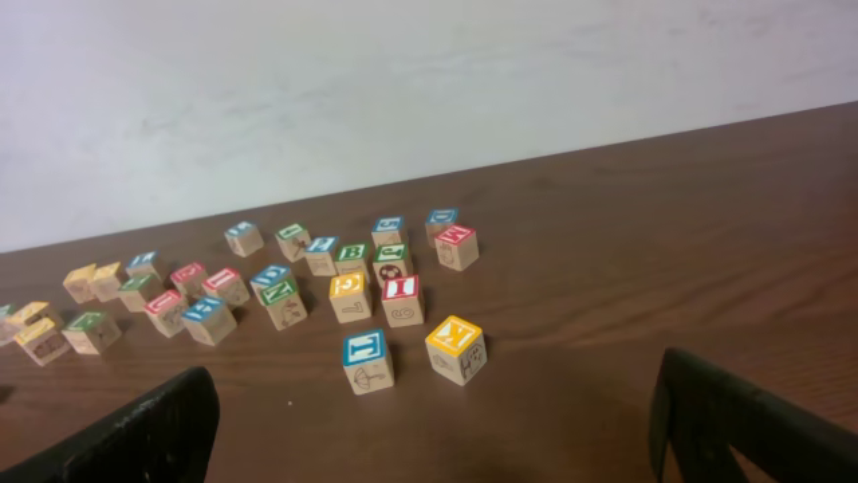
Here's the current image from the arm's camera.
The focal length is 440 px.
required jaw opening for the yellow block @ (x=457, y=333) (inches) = 1.1
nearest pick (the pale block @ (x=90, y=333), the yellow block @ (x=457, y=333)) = yellow block
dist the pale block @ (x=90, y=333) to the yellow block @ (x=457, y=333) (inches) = 13.9
